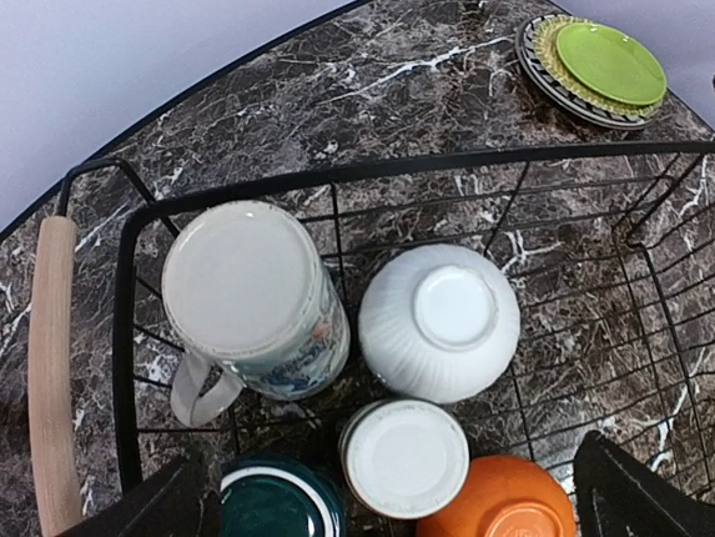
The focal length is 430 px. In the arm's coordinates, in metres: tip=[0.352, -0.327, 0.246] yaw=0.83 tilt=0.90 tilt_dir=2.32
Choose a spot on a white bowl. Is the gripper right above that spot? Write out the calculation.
White bowl: pixel (441, 322)
Going straight down, the gripper lands at: (375, 453)
Error right in the picture ~ 0.040 m
Error up in the picture ~ 0.076 m
Picture right, in the arm's axes = (cos(yaw), sin(yaw)) = (cos(0.83), sin(0.83)) = (0.675, 0.738)
Picture up, in the arm's axes = (-sin(yaw), cos(yaw)) = (-0.738, 0.675)
Move = error right * picture right + error up * picture up = 0.040 * (0.675, 0.738) + 0.076 * (-0.738, 0.675) = (-0.029, 0.081) m
Target = tip + move = (0.352, -0.327) + (-0.029, 0.081) = (0.323, -0.246) m
Length of the move = sqrt((-0.029)**2 + 0.081**2) = 0.086 m
Lined up (within 0.02 m)? 0.086 >= 0.02, so no
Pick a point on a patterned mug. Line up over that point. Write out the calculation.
Patterned mug: pixel (248, 300)
Going straight down, the gripper lands at: (375, 453)
Error right in the picture ~ -0.057 m
Error up in the picture ~ 0.063 m
Picture right, in the arm's axes = (cos(yaw), sin(yaw)) = (cos(0.83), sin(0.83)) = (0.675, 0.738)
Picture up, in the arm's axes = (-sin(yaw), cos(yaw)) = (-0.738, 0.675)
Move = error right * picture right + error up * picture up = -0.057 * (0.675, 0.738) + 0.063 * (-0.738, 0.675) = (-0.085, 0.000) m
Target = tip + move = (0.352, -0.327) + (-0.085, 0.000) = (0.267, -0.327) m
Length of the move = sqrt((-0.085)**2 + 0.000**2) = 0.085 m
Lined up already (within 0.02 m)? 0.085 >= 0.02, so no
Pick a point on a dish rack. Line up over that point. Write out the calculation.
Dish rack: pixel (412, 167)
Going straight down, the gripper lands at: (375, 453)
Error right in the picture ~ 0.018 m
Error up in the picture ~ 0.144 m
Picture right, in the arm's axes = (cos(yaw), sin(yaw)) = (cos(0.83), sin(0.83)) = (0.675, 0.738)
Picture up, in the arm's axes = (-sin(yaw), cos(yaw)) = (-0.738, 0.675)
Move = error right * picture right + error up * picture up = 0.018 * (0.675, 0.738) + 0.144 * (-0.738, 0.675) = (-0.094, 0.110) m
Target = tip + move = (0.352, -0.327) + (-0.094, 0.110) = (0.258, -0.217) m
Length of the move = sqrt((-0.094)**2 + 0.110**2) = 0.145 m
Lined up already (within 0.02 m)? 0.145 >= 0.02, so no
